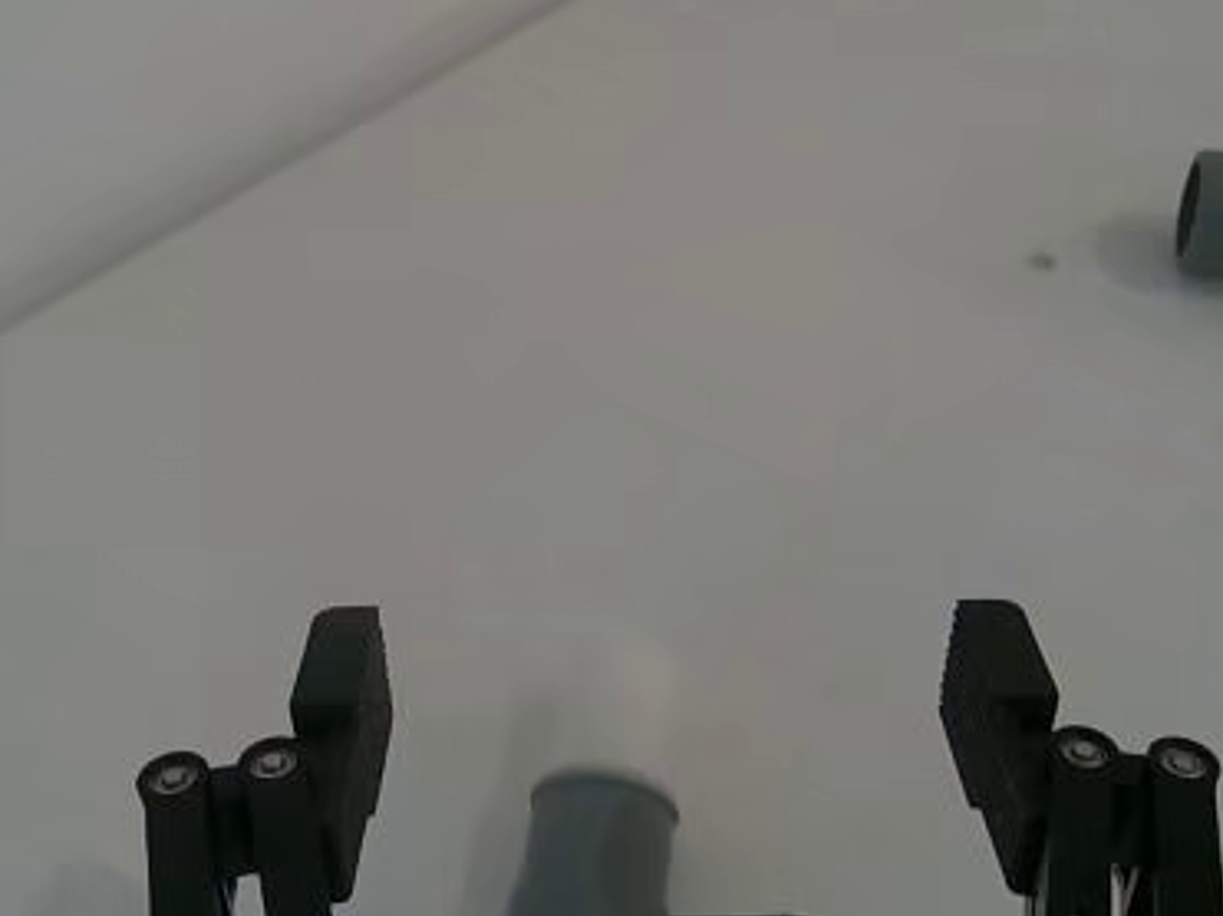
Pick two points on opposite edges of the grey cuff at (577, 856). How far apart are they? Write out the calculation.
Actual size ~ 2.4 cm
Opposite edges: (524, 850), (672, 867)
Size in the image = sqrt((672 - 524)**2 + (867 - 850)**2) = 149 px
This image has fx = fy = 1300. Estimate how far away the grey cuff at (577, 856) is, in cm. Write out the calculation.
Distance from the camera = focal length * actual size / size in the image = 1300 * 2.4 / 149 = 20.9 cm
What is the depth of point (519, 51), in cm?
35.4
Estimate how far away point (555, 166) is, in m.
0.326
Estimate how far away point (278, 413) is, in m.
0.270
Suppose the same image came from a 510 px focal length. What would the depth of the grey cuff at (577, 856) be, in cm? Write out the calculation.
Distance from the camera = focal length * actual size / size in the image = 510 * 2.4 / 149 = 8.2 cm
